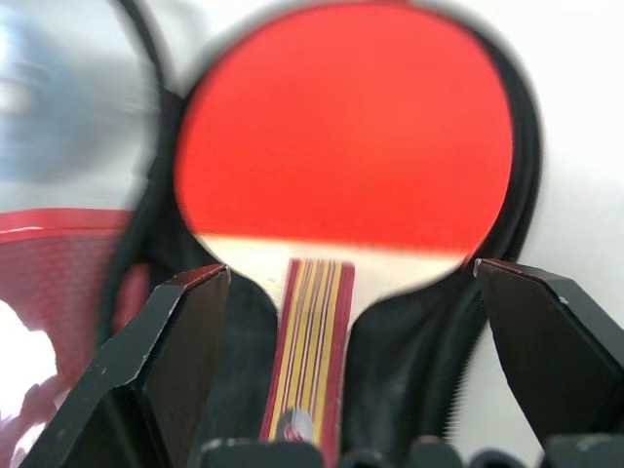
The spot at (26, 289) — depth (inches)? 6.2
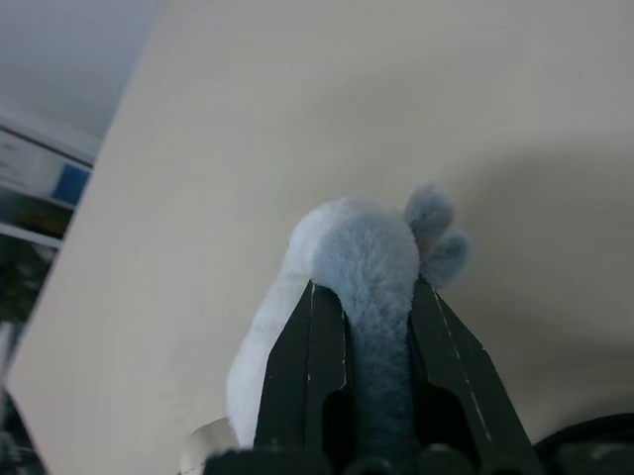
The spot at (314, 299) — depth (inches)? 3.0
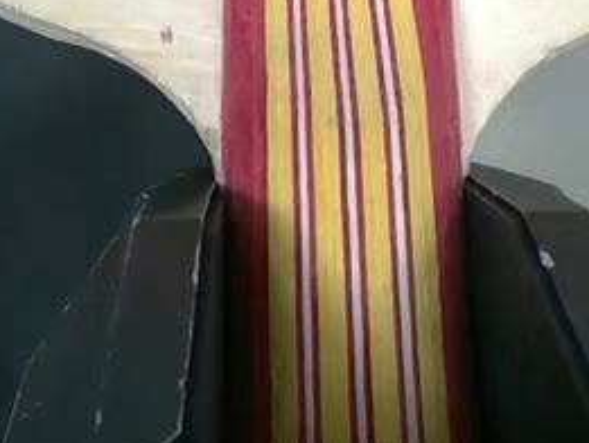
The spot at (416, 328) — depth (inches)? 3.4
